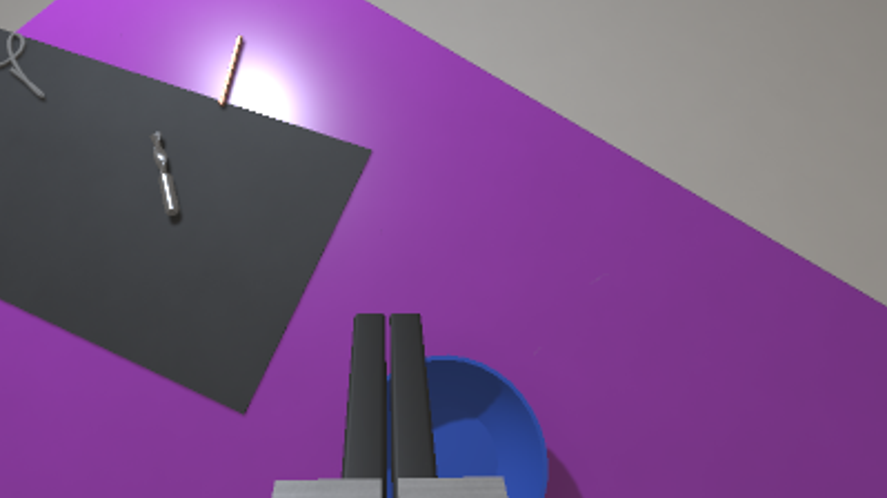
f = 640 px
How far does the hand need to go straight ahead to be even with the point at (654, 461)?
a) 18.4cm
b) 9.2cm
a
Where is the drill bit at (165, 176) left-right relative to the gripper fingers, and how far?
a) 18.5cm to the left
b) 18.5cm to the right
a
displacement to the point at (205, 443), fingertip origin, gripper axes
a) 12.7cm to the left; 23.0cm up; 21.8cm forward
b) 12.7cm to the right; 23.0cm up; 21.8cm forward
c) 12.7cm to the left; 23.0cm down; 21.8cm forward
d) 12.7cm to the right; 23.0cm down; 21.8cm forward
c
